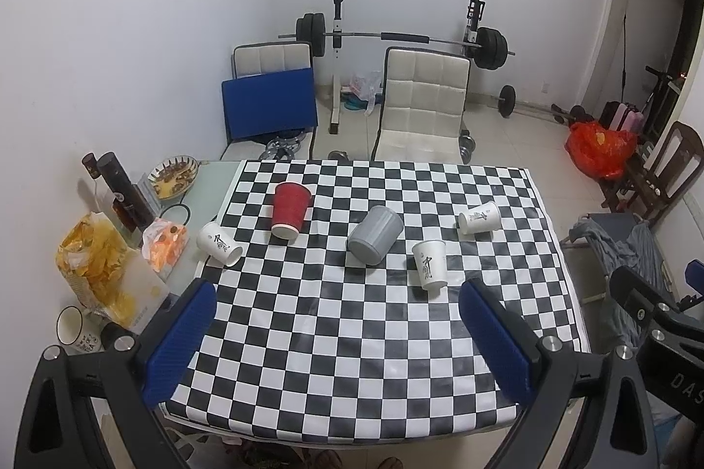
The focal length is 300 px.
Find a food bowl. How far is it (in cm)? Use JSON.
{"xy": [173, 177], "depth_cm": 80.5}
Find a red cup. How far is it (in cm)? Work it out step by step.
Pixel: (289, 211)
Edges: (281, 239), (297, 183)
Size in the image = √((297 - 281)² + (239 - 183)²) = 58 px
True size ≈ 13.0 cm
Distance from the camera = focal length · true size / size in the image = 300 · 13.0 / 58 = 67.2 cm
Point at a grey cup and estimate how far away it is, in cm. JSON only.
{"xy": [375, 241], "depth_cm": 57.9}
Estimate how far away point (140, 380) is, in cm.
6.0
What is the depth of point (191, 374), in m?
0.450
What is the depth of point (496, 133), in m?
2.182
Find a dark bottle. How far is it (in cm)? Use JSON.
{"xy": [125, 196], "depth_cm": 55.5}
